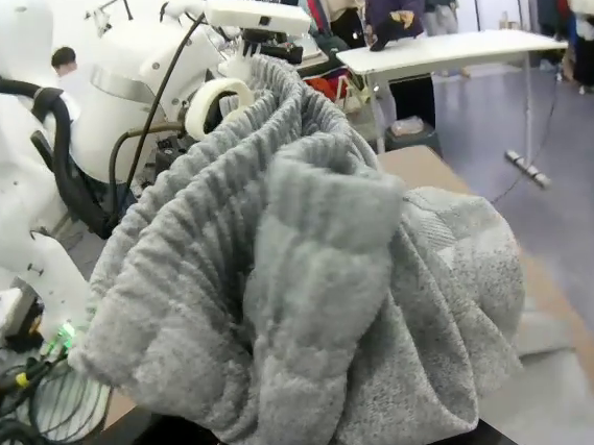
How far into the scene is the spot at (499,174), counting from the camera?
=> About 82.0 in.
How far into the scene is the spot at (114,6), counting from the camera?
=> About 77.6 in.
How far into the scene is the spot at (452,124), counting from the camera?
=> About 111.4 in.
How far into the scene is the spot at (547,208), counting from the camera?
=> About 67.1 in.
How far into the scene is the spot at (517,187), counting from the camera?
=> About 76.0 in.
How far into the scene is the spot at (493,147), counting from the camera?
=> About 93.0 in.
